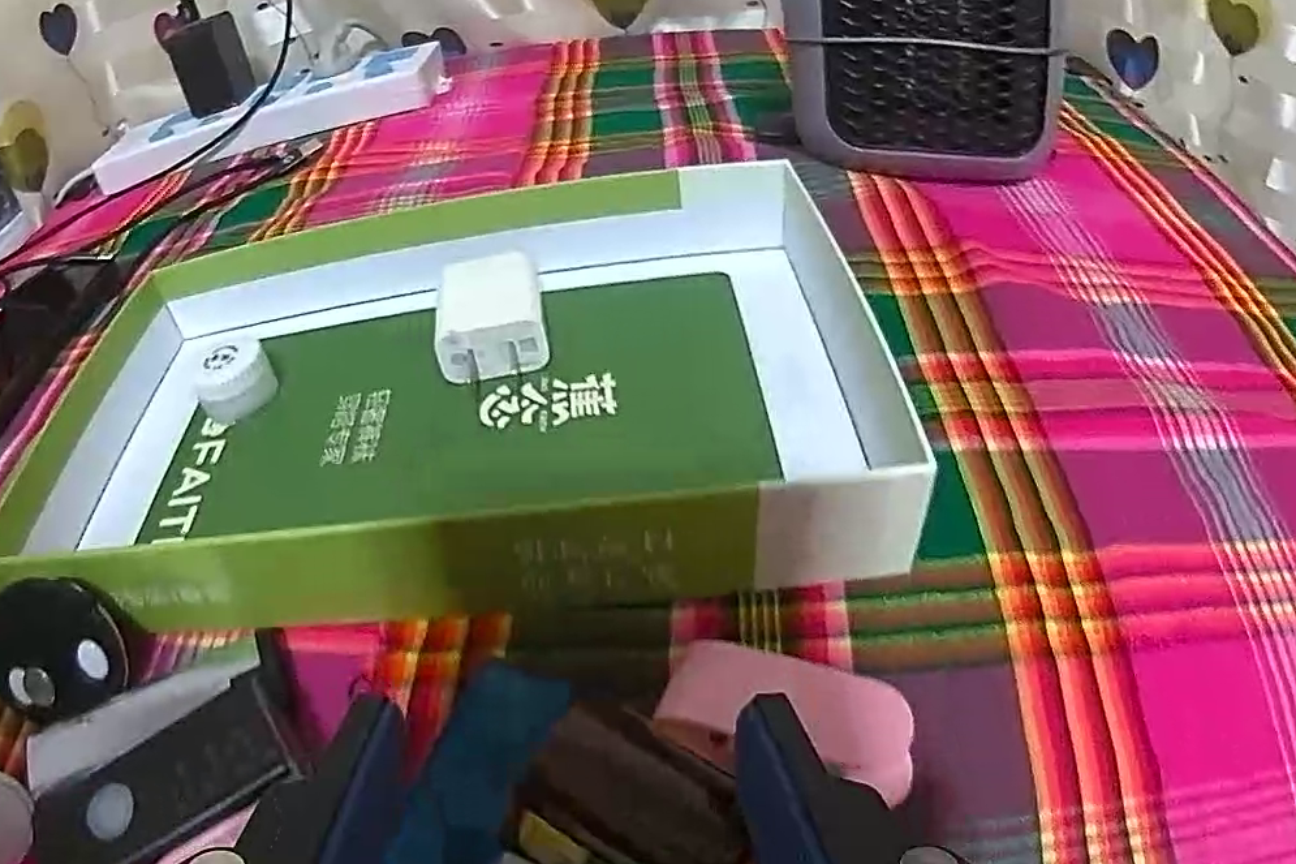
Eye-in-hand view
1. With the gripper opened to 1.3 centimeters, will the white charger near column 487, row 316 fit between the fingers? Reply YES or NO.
NO
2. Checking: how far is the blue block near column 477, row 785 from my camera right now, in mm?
142 millimeters
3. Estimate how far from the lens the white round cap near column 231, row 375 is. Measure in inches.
9.3 inches
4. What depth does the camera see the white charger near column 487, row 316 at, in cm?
22.9 centimeters
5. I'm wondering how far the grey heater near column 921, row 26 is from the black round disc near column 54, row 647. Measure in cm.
34.9 centimeters
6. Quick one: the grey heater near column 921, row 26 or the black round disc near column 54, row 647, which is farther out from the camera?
The grey heater
